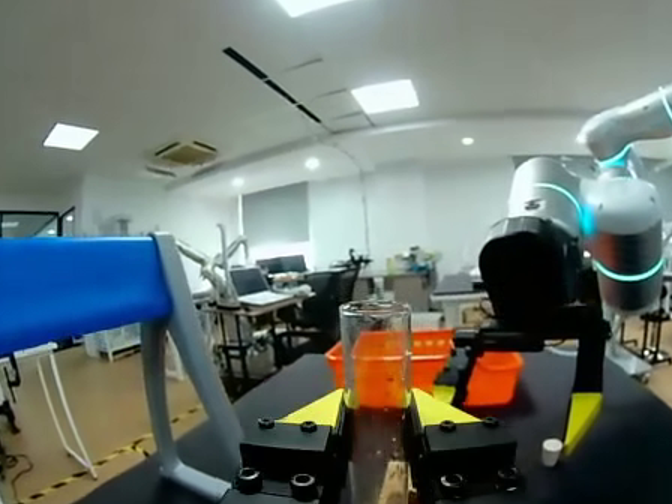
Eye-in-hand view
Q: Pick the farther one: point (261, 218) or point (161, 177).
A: Point (261, 218) is further.
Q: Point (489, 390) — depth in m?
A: I'd say 0.38 m.
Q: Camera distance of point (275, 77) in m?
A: 2.50 m from the camera.
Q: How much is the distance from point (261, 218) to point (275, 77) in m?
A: 3.96 m or so.
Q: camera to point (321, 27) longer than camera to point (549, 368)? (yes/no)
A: yes
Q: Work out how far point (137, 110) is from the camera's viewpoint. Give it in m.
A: Point (137, 110) sits about 2.48 m away.
